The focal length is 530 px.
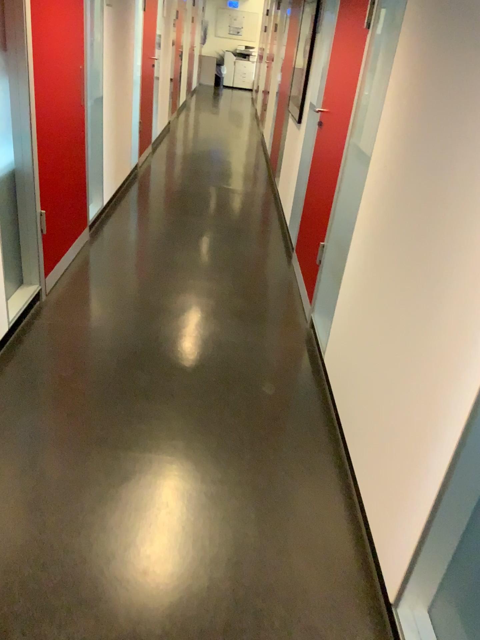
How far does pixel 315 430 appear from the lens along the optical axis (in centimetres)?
223

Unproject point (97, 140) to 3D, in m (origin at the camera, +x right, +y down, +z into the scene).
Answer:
(-1.02, -1.24, 3.81)

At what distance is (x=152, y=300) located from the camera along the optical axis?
3.11 metres

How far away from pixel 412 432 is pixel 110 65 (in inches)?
149

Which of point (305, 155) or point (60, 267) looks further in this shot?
point (305, 155)

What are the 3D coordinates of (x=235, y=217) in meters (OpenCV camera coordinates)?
(-0.04, -0.85, 4.73)

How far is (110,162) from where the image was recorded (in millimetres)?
4430

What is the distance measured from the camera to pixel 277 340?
9.40 feet

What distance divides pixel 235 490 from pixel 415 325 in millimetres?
885

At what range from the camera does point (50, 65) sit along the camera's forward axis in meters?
2.66

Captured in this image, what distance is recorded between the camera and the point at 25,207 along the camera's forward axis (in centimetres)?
270

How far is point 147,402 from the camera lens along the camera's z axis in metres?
2.28

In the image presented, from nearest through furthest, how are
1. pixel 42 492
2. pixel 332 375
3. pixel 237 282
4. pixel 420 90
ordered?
1. pixel 420 90
2. pixel 42 492
3. pixel 332 375
4. pixel 237 282

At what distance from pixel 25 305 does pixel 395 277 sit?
6.48ft

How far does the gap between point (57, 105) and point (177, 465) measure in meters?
2.01

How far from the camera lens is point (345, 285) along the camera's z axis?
2.29 metres

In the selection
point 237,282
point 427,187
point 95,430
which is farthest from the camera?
point 237,282

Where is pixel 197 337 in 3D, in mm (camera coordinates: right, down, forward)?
(-219, 129, 2797)

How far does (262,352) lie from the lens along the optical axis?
2740 millimetres

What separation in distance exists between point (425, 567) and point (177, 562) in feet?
2.33

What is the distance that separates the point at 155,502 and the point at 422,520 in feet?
2.92

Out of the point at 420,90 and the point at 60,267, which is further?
the point at 60,267

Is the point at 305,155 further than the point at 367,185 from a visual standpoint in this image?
Yes
